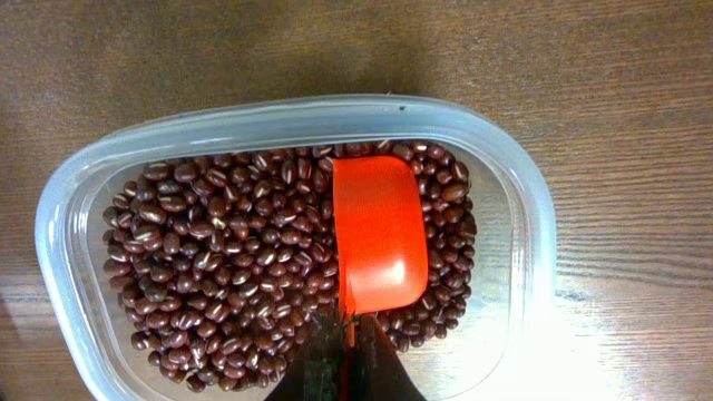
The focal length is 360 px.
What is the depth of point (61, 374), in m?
0.224
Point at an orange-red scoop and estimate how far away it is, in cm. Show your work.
Location: (377, 201)
Opposite edges: (337, 237), (423, 231)
Apparent span = sqrt((423 - 337)**2 + (237 - 231)**2) = 86 px
Actual span ~ 3.0 cm
Distance from the camera = focal length * actual span / apparent span = 360 * 3.0 / 86 = 12.6 cm
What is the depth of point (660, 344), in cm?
19.3
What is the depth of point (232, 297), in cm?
13.6
